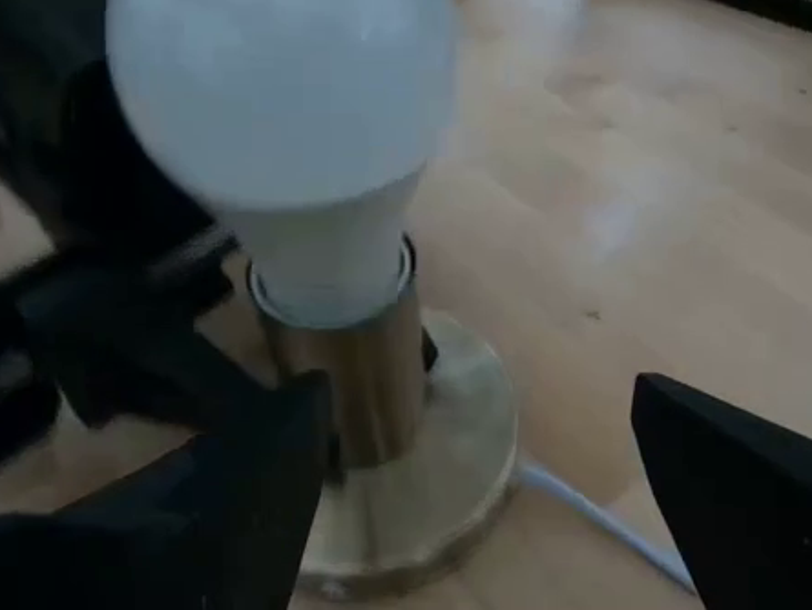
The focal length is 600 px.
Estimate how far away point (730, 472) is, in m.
0.076
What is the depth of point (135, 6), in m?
0.085
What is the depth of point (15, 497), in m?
0.190
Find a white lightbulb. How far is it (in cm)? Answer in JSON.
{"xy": [283, 50], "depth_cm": 8.4}
